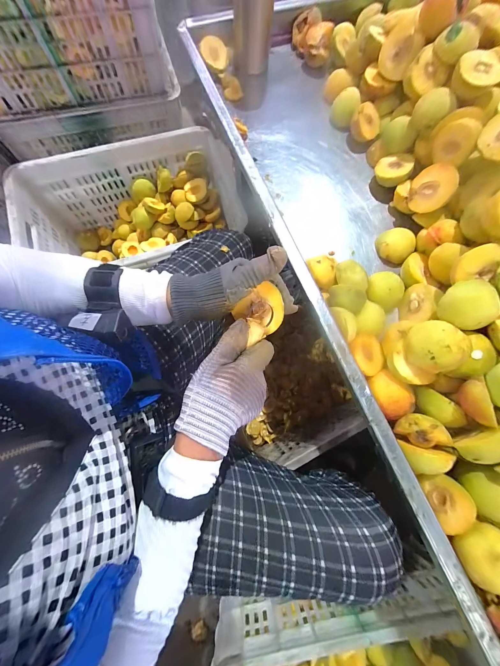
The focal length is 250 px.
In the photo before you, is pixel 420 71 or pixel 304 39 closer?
pixel 420 71

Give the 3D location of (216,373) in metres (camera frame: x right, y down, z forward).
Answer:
(-0.032, 0.039, 0.241)

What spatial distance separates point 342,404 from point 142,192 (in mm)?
833

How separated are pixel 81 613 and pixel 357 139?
28.20 inches

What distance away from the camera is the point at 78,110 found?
24.72 inches

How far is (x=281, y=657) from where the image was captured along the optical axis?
373 mm

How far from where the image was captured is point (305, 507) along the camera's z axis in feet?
0.952

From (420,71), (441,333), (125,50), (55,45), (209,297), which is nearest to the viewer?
(209,297)

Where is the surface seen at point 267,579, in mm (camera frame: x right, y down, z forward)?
(18, 267, 266)

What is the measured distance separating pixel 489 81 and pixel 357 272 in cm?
34.0

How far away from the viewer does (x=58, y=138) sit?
26.25 inches

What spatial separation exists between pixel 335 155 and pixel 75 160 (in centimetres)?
62.5

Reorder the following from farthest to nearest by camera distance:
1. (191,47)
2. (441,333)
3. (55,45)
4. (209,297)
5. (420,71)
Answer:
(55,45) > (191,47) > (420,71) > (441,333) > (209,297)

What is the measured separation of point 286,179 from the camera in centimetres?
47.7

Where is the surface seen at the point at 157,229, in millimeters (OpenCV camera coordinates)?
(-274, -304, 726)

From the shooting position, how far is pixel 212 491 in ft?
0.791

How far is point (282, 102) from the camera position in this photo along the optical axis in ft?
1.746

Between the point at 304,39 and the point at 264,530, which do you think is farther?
the point at 304,39

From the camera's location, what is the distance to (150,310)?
10.91 inches

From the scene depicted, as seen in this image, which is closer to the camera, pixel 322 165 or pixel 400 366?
pixel 400 366

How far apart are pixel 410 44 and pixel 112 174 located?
710mm

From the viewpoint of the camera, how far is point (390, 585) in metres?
0.252

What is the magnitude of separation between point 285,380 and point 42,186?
0.823 metres
